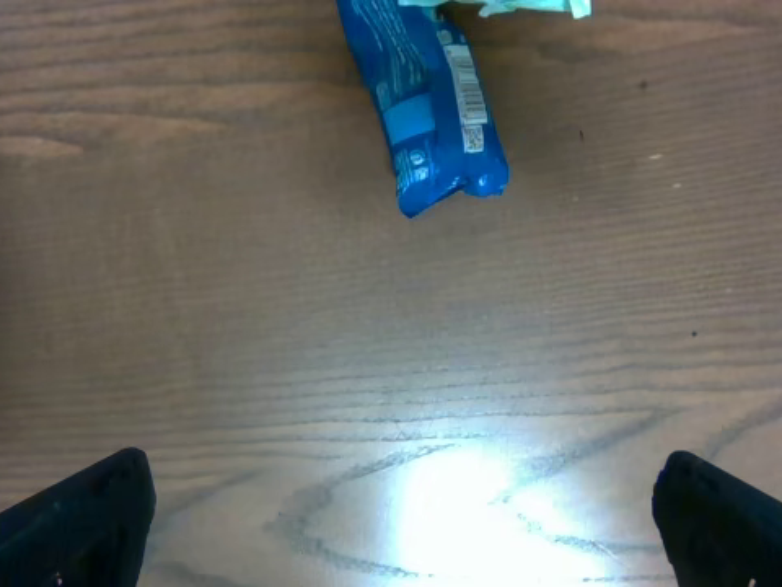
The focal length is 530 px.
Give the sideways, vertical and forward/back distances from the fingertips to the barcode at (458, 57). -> Getting the fingertips onto the barcode at (458, 57) requires moving 2.6 cm right, 6.3 cm up and 18.4 cm forward.
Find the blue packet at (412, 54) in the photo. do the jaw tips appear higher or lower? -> The jaw tips are lower in the photo.
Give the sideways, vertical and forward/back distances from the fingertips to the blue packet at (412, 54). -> Getting the fingertips onto the blue packet at (412, 54) requires moving 0.6 cm right, 6.5 cm up and 18.5 cm forward.
